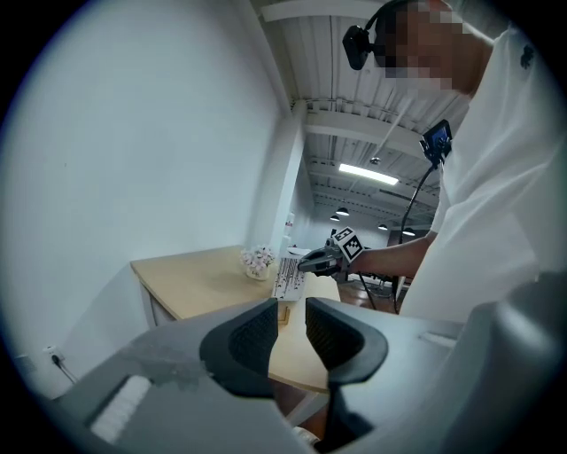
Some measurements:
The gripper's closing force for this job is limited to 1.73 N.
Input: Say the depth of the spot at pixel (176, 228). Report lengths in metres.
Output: 0.66
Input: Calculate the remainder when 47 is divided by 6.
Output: The remainder is 5.
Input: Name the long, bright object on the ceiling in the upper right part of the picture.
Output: It is a lit ceiling light.
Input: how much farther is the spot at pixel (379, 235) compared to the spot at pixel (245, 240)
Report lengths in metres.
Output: 2.36
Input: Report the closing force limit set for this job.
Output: 1.73 N
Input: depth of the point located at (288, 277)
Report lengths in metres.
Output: 0.39
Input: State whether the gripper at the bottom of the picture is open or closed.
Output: The gripper is open, with a gap between its two black fingers.
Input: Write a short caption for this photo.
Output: Person working at a light wooden table
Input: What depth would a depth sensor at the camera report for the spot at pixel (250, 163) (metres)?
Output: 1.16
